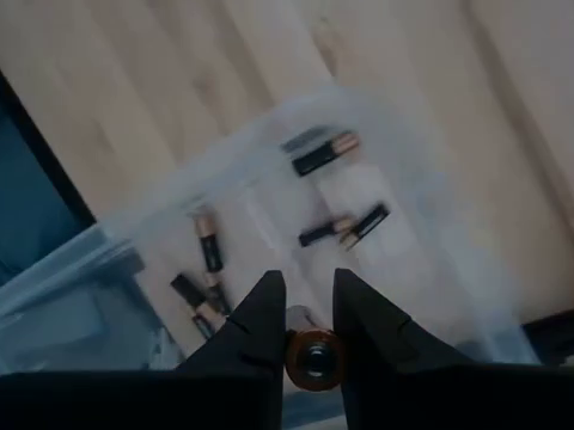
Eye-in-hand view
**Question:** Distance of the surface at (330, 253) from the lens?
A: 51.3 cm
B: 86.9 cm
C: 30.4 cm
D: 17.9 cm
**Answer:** C

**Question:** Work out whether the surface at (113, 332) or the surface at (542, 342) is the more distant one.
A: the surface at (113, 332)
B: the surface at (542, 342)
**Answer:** A

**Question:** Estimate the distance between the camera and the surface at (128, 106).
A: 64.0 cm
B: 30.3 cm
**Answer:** B

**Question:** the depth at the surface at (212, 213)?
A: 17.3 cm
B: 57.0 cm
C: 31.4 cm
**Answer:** C

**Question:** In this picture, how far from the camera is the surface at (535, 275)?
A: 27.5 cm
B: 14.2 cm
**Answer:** A

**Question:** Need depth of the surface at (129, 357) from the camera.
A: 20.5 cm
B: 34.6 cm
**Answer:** B

